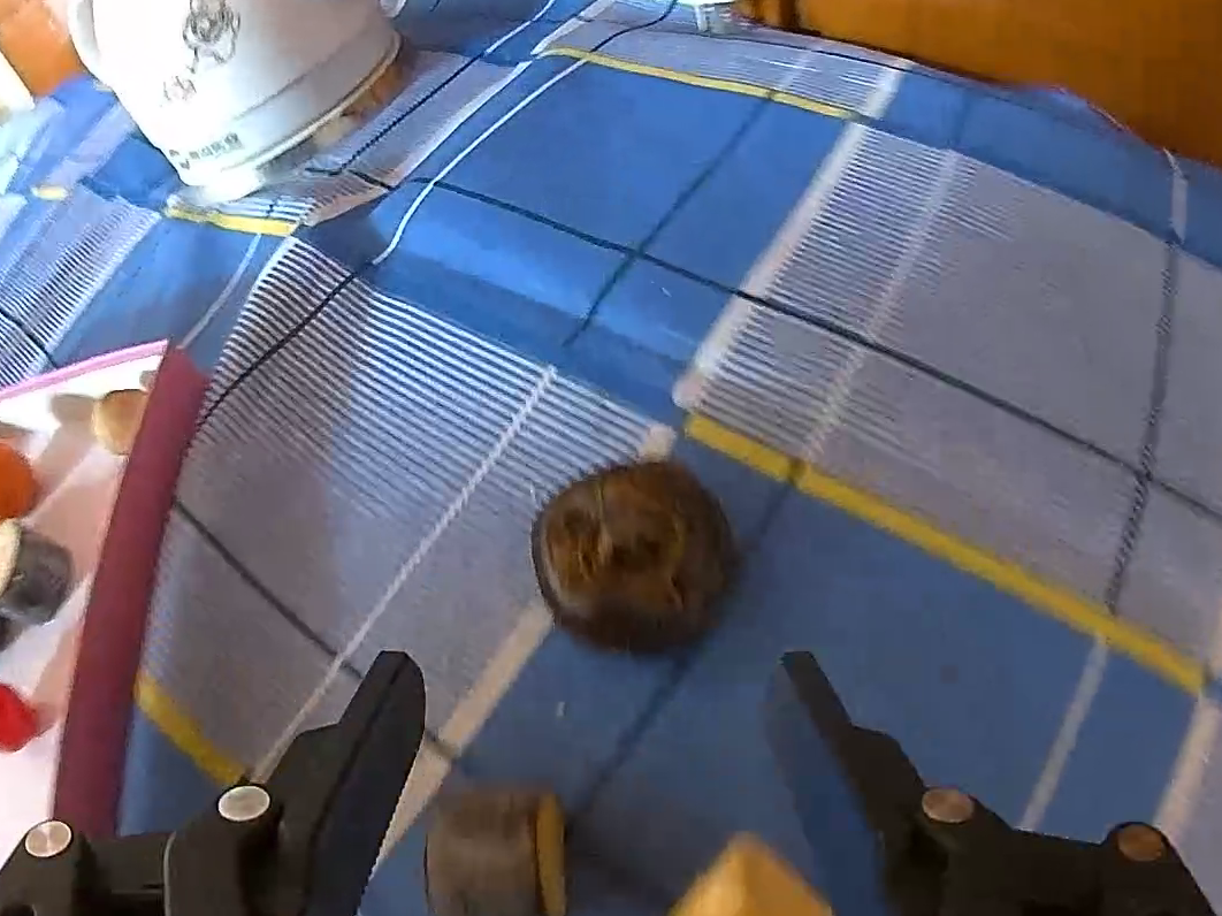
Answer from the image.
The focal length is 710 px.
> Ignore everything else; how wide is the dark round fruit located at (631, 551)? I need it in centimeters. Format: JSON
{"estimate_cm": 4.6}
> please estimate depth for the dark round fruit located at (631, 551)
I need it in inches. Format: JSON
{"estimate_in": 6.1}
